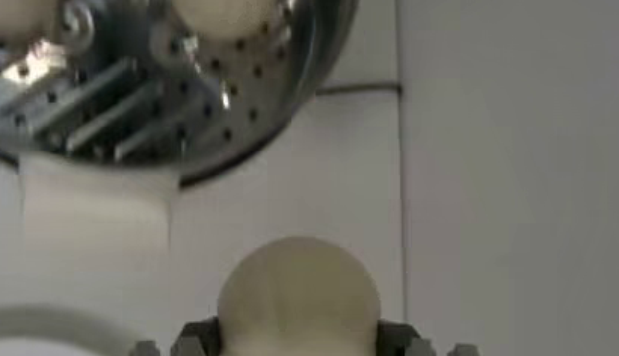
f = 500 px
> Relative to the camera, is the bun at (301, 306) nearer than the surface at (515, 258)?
yes
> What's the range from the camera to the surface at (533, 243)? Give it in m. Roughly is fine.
0.60 m
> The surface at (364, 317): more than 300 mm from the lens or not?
no
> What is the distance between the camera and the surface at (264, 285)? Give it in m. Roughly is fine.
0.23 m
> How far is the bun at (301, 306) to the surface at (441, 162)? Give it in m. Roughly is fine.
0.40 m
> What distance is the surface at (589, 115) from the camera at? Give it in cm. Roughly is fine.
67 cm
